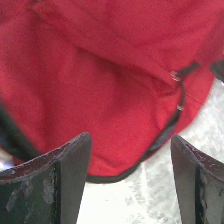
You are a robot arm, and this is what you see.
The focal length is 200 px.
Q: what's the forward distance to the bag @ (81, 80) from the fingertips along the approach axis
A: 153 mm
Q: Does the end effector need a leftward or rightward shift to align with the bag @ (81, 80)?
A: left
